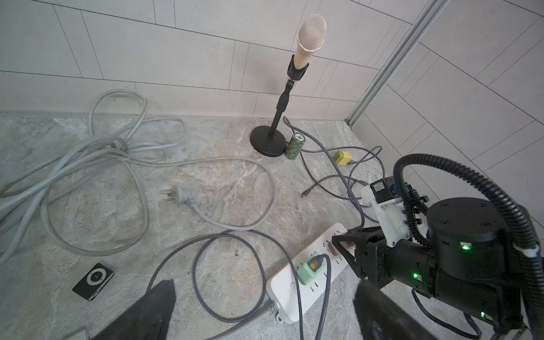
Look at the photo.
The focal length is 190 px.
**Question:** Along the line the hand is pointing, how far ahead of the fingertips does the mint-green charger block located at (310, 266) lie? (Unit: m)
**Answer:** approx. 0.152 m

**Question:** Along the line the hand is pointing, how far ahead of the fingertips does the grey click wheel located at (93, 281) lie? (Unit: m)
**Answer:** approx. 0.120 m

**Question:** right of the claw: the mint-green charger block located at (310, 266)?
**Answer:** yes

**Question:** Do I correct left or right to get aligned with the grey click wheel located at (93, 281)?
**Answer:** left

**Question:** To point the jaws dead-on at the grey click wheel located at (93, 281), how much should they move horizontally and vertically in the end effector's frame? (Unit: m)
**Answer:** 0.248 m to the left / 0.160 m down

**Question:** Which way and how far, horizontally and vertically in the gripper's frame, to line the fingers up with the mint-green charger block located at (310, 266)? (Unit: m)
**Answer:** 0.076 m to the right / 0.171 m down

